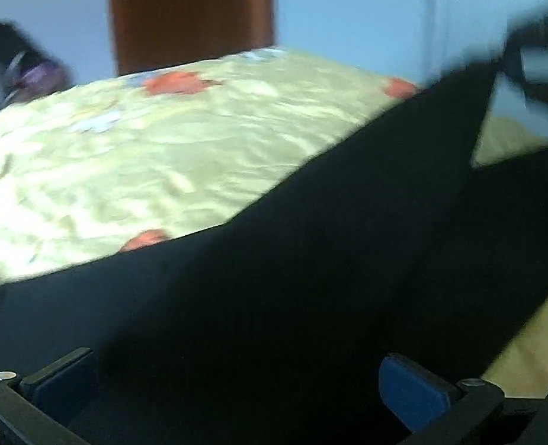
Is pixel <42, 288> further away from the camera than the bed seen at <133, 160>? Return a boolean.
False
